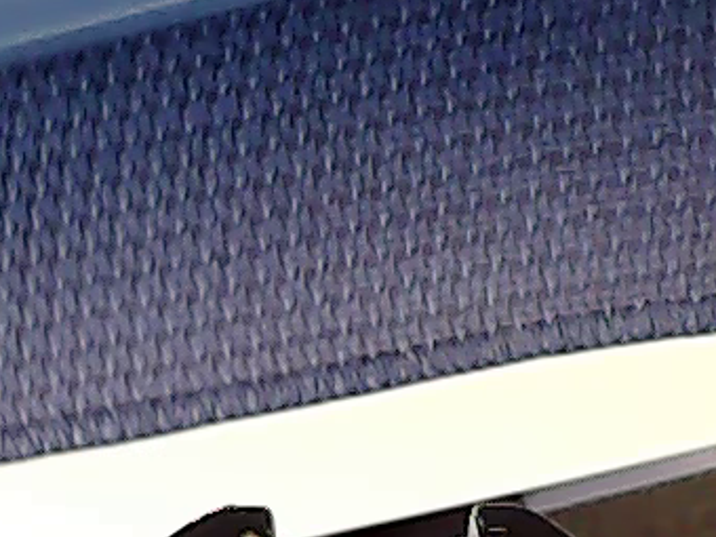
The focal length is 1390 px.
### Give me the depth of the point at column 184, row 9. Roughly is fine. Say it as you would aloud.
three hundred thirty millimetres

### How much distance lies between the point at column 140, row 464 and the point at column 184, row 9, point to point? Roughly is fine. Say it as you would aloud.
one hundred thirteen millimetres

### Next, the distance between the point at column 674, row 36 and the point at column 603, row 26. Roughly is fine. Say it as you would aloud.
eighteen millimetres

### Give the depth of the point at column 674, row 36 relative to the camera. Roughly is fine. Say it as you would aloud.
three hundred thirty-one millimetres

